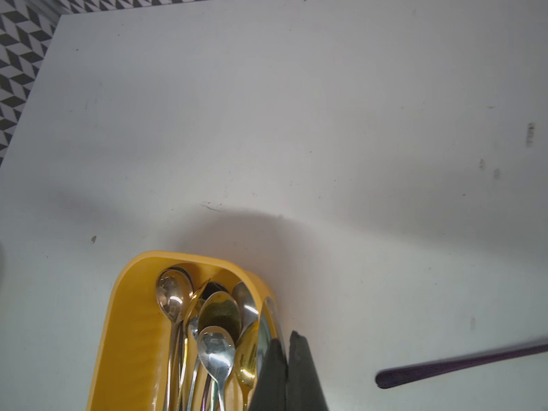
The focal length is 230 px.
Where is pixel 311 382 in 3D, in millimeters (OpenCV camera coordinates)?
(11, 47, 64)

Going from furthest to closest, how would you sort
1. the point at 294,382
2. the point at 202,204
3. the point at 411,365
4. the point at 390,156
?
the point at 202,204, the point at 390,156, the point at 411,365, the point at 294,382

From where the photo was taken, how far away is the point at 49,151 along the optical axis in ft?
1.298

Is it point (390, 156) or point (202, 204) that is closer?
point (390, 156)

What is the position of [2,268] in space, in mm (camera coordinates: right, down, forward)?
(-456, 98, 368)

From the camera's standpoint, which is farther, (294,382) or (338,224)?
(338,224)

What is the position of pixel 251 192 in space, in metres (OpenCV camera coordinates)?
(-0.026, -0.014, 0.266)

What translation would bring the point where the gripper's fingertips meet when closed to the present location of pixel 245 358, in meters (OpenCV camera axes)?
(-0.030, 0.081, 0.119)

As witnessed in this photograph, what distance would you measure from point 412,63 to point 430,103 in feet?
0.159

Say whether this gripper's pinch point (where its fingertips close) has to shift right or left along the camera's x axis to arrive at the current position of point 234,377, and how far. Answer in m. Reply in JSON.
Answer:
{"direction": "left", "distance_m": 0.041}

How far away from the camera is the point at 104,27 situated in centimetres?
42.6

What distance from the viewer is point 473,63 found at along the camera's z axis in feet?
0.771

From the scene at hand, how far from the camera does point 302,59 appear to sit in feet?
0.951

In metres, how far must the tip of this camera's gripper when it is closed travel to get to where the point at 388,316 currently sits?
0.153

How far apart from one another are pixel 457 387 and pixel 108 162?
47.1cm

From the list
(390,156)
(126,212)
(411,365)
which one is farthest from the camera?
(126,212)

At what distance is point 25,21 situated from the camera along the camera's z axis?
19.22 inches

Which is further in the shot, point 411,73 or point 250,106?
point 250,106

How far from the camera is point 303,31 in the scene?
0.300 metres

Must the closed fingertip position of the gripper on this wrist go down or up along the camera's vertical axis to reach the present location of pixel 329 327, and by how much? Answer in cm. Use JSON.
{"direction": "down", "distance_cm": 5.3}

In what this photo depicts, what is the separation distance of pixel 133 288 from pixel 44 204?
288mm

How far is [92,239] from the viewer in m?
0.320

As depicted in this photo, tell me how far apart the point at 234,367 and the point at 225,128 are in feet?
0.827

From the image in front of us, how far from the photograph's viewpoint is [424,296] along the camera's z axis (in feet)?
0.656

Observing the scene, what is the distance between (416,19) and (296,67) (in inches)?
5.25

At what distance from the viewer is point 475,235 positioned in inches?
7.89

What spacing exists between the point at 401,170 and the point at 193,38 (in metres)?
0.344
